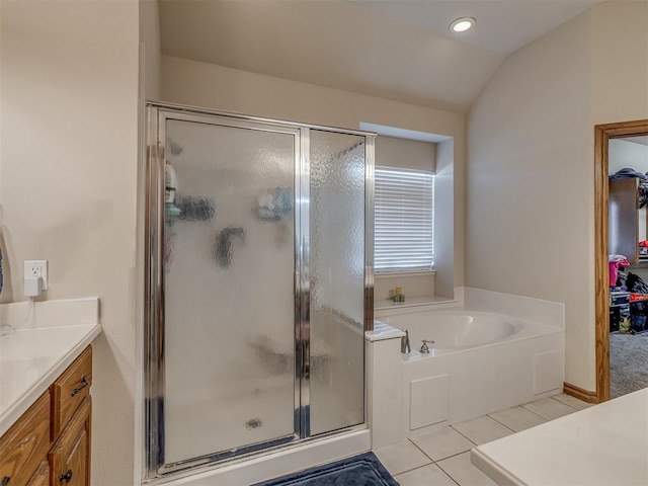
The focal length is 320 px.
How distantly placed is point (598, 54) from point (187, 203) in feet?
10.2

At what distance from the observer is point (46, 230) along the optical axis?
129 cm

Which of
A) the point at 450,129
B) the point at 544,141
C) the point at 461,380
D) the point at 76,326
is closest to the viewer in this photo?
the point at 76,326

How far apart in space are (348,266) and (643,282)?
16.8 ft

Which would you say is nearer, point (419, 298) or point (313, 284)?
point (313, 284)

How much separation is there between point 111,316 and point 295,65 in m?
2.30

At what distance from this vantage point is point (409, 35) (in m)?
2.65

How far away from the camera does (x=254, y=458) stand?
1707mm

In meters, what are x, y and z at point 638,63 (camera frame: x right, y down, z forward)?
(2.24, -1.28, 2.28)

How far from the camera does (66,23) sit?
51.8 inches

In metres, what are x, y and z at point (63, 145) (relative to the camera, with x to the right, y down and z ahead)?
(-1.06, -0.40, 1.31)

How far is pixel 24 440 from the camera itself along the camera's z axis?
793 millimetres

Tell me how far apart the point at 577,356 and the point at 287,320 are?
238 centimetres

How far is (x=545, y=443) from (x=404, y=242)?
315 cm

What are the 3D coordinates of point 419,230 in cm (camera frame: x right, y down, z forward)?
(112, -15, 376)

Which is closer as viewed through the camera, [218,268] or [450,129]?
[218,268]

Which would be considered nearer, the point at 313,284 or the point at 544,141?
the point at 313,284

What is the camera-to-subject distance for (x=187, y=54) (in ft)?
7.88

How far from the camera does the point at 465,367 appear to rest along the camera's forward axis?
2.24 metres

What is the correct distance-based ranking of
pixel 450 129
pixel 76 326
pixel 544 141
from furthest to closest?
pixel 450 129, pixel 544 141, pixel 76 326

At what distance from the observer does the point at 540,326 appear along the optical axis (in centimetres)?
272

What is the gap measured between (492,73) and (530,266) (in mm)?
1923

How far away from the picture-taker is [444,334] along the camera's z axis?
3221 millimetres
